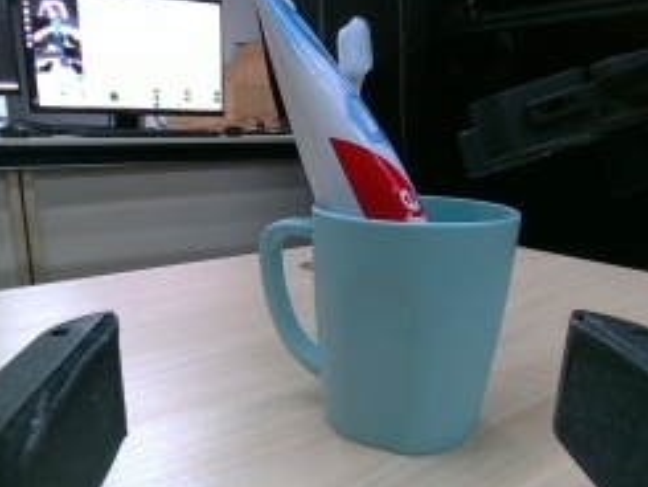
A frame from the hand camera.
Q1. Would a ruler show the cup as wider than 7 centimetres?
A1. yes

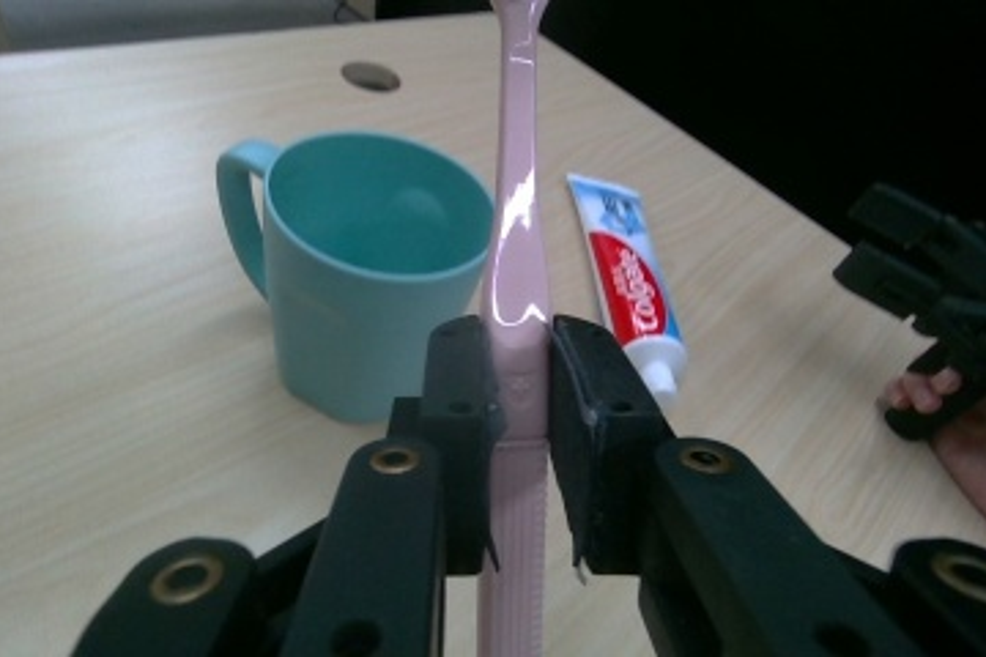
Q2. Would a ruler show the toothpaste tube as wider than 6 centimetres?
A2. no

